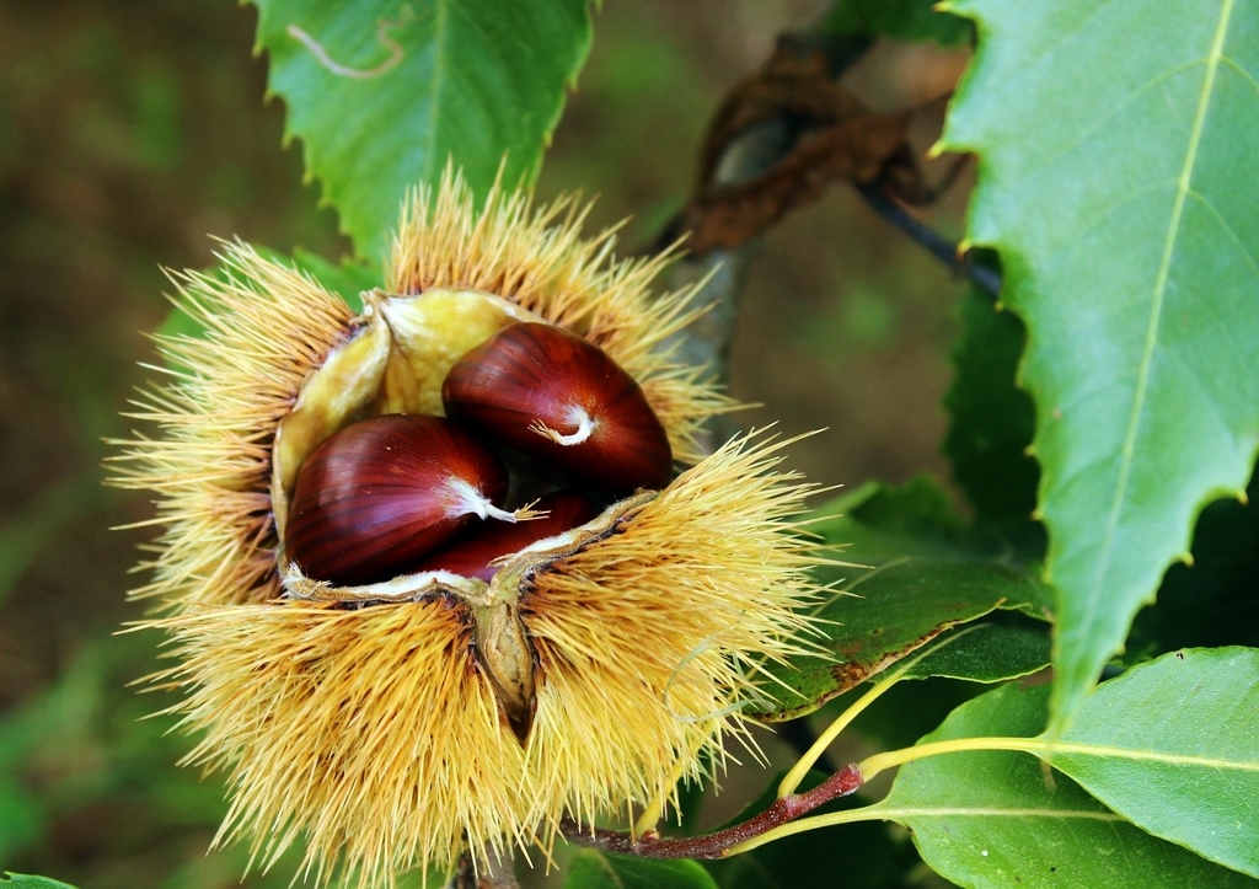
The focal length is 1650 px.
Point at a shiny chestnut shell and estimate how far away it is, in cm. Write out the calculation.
Location: (561, 408)
Edges: (462, 358), (671, 464)
Size in the image = sqrt((671 - 462)**2 + (464 - 358)**2) = 234 px
True size ~ 3.0 cm
Distance = focal length * true size / size in the image = 1650 * 3.0 / 234 = 21.2 cm
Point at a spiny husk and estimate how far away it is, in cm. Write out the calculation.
Location: (430, 717)
Edges: (189, 762), (808, 580)
Size in the image = sqrt((808 - 189)**2 + (762 - 580)**2) = 645 px
True size ~ 7.9 cm
Distance = focal length * true size / size in the image = 1650 * 7.9 / 645 = 20.2 cm
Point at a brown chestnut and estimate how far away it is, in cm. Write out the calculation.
Location: (387, 498)
Edges: (284, 540), (493, 455)
Size in the image = sqrt((493 - 284)**2 + (540 - 455)**2) = 226 px
True size ~ 2.8 cm
Distance = focal length * true size / size in the image = 1650 * 2.8 / 226 = 20.4 cm
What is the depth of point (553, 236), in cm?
23.3
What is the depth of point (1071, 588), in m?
0.16
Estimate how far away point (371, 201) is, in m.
0.25
